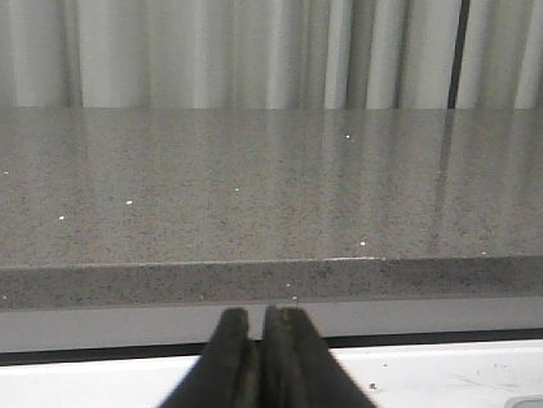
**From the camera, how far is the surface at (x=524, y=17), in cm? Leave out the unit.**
116.7

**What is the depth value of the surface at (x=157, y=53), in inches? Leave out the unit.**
45.1

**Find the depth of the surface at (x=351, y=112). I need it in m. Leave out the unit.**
1.172

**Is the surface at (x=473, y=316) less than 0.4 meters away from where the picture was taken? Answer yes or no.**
no

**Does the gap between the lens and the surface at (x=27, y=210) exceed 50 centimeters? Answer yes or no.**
yes

